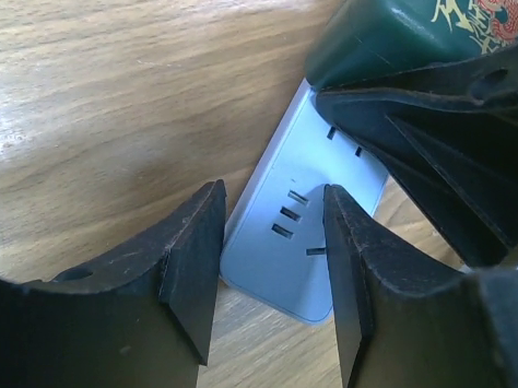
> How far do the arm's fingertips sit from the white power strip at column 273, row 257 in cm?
2.2 cm.
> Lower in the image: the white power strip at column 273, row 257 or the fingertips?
The white power strip at column 273, row 257.
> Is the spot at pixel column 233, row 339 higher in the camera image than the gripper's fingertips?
No.
